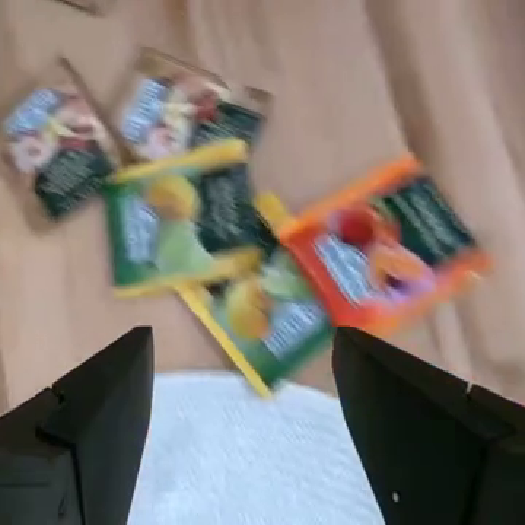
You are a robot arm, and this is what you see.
### From the camera's view, which side of the orange packet at (381, 242) should I push, left or right, to slide it toward the brown cinnamon-apple tea packet at (184, 110)?
right

### To keep a tool well away from the orange packet at (381, 242), on which side of the brown cinnamon-apple tea packet at (184, 110) should it wait, right or left in the image?
left

### Were the photo printed and hung upside down on a wall, which of the brown cinnamon-apple tea packet at (184, 110) or the green packet at (180, 197) would be seen nearer the floor?
the brown cinnamon-apple tea packet

